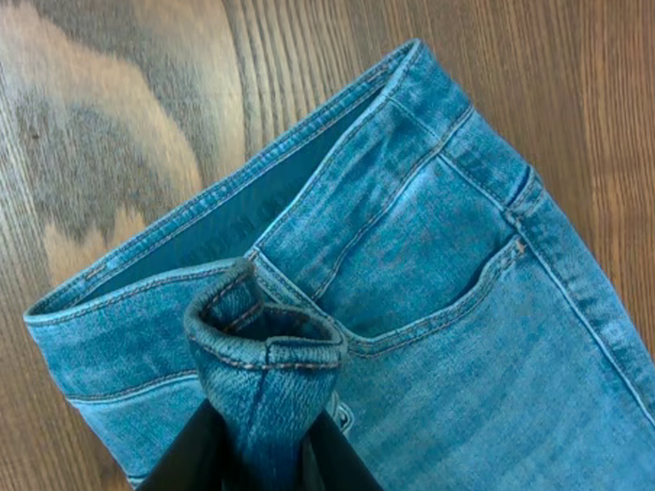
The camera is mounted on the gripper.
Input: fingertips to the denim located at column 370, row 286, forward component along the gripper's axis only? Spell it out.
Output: One hundred twenty-five millimetres.
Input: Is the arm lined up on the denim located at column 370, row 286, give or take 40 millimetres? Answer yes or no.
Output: No.
